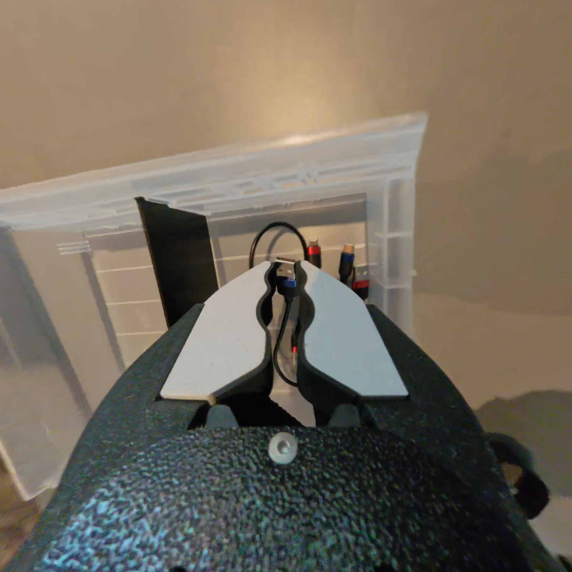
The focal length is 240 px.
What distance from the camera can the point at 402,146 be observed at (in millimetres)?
94

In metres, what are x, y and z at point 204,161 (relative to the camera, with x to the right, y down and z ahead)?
(-0.033, -0.051, 0.098)

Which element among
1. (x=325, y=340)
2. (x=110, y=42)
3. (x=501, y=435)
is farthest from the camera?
(x=501, y=435)

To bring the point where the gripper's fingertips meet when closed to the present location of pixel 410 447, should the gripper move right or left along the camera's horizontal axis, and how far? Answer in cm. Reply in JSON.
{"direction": "right", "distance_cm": 2.6}

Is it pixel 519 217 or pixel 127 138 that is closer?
pixel 519 217

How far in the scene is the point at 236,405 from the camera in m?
0.07

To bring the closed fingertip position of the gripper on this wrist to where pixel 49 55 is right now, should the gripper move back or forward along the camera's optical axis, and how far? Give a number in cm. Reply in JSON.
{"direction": "forward", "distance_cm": 5.0}

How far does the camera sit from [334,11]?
0.515 feet

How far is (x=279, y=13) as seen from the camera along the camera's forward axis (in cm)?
16.2

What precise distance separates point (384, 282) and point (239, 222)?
0.411 feet

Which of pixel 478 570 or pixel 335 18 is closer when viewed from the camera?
pixel 478 570

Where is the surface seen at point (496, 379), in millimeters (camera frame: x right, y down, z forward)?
(181, 81, 207)

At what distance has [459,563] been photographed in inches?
1.43

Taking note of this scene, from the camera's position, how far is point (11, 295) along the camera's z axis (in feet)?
0.85

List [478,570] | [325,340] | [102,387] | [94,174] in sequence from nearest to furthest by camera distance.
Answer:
1. [478,570]
2. [325,340]
3. [94,174]
4. [102,387]

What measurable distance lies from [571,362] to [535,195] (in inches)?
5.49

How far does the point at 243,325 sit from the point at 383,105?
18.2 cm

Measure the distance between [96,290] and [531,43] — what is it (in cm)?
39.2

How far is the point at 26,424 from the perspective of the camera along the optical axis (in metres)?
0.18

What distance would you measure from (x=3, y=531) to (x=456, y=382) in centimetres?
358.4

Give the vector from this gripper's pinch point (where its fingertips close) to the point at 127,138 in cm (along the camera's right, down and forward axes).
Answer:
(-13.2, -11.3, 5.8)

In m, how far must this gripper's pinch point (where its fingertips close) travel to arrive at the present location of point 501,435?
0.26

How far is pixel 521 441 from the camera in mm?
218

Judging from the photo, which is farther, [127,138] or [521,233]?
[127,138]

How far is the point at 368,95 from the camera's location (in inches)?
6.57

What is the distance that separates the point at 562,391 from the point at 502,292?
10.5 centimetres

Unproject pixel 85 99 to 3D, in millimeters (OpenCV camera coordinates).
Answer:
(-164, -154, 197)
